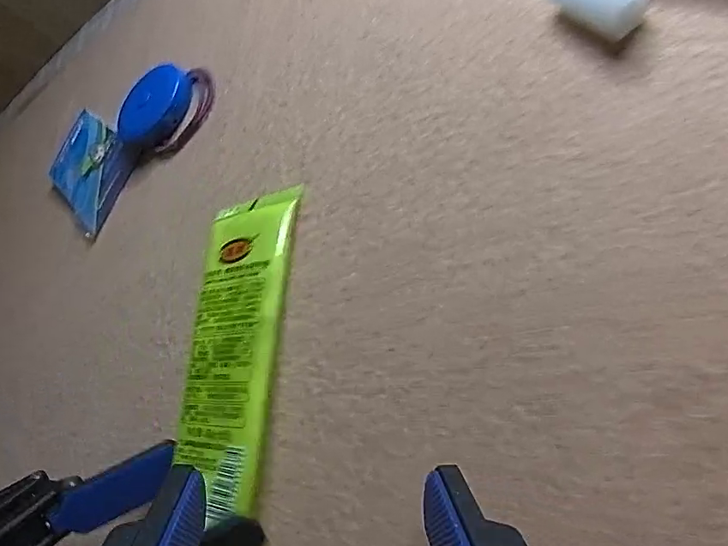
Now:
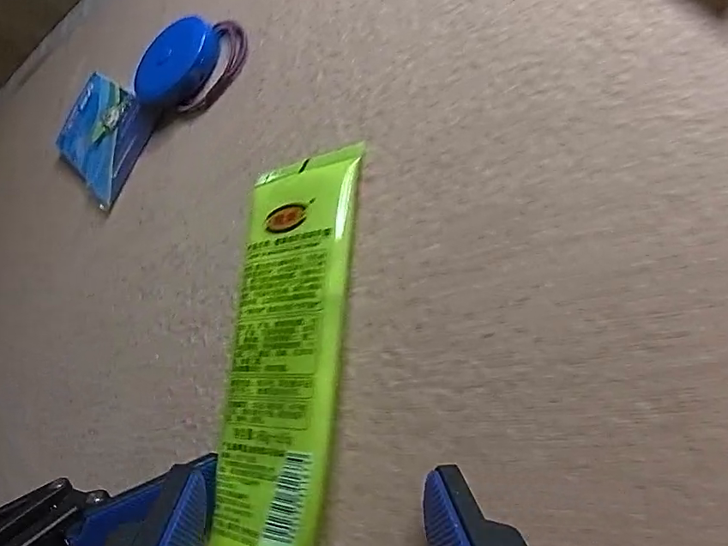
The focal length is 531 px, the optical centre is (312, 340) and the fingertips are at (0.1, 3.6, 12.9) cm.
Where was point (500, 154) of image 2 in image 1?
[410, 194]
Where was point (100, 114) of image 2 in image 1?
[89, 149]
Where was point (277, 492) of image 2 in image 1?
[217, 479]
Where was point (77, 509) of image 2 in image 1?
[54, 494]
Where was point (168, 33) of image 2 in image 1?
[148, 79]
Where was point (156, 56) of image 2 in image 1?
[137, 99]
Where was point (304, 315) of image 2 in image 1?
[245, 333]
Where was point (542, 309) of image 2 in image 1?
[436, 327]
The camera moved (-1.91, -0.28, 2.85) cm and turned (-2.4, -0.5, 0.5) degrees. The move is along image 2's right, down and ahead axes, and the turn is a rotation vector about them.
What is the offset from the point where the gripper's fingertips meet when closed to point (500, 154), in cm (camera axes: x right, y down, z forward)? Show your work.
In image 1: (410, 194)
Lens distortion: too large to triangulate
Estimated depth ~ 13.0 cm
Right of the camera ~ 5.0 cm
Down from the camera ~ -5.0 cm
Offset = (right, down, depth) - fingertips = (5.0, -5.0, 13.0) - (0.1, 3.6, 12.9) = (4.9, -8.6, 0.1) cm
Between the fingers? no
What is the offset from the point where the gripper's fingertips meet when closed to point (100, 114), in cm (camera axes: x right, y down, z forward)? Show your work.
In image 1: (89, 149)
Lens distortion: too large to triangulate
Estimated depth ~ 27.4 cm
Right of the camera ~ -12.5 cm
Down from the camera ~ -13.3 cm
Offset = (right, down, depth) - fingertips = (-12.5, -13.3, 27.4) - (0.1, 3.6, 12.9) = (-12.6, -16.9, 14.5) cm
Between the fingers? no
